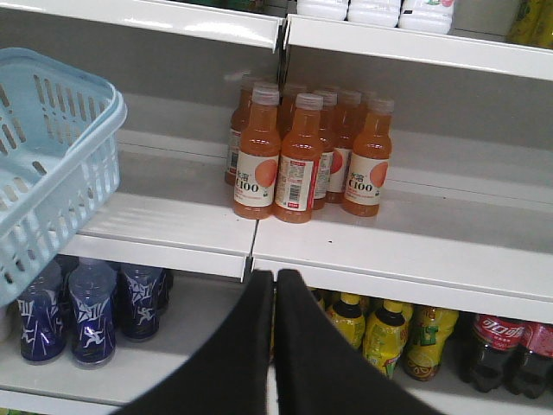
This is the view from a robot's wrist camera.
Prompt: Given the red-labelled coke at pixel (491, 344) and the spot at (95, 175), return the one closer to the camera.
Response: The spot at (95, 175)

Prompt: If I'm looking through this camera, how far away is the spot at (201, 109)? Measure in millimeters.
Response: 843 millimeters

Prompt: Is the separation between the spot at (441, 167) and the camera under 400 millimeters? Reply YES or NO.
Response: NO

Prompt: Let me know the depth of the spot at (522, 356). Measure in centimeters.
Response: 76.7 centimeters

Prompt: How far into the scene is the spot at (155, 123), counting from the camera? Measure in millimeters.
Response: 855 millimeters

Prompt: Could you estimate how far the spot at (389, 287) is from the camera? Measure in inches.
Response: 22.4 inches

